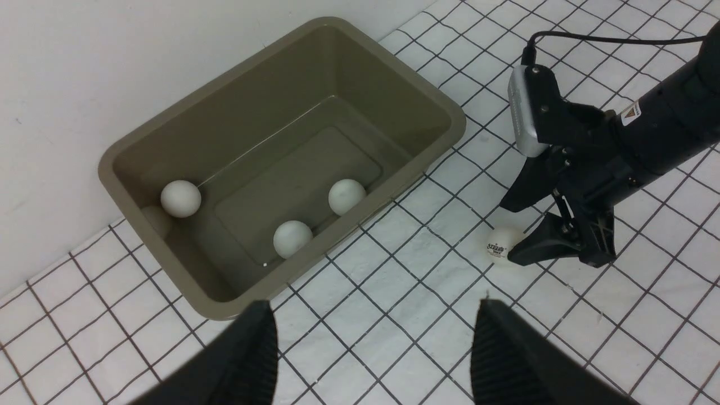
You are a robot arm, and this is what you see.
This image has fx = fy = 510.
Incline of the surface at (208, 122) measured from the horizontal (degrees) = 86
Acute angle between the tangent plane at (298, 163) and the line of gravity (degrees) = 89
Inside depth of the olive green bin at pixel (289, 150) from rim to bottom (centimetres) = 10
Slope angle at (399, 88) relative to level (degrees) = 79
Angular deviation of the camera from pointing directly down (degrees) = 32
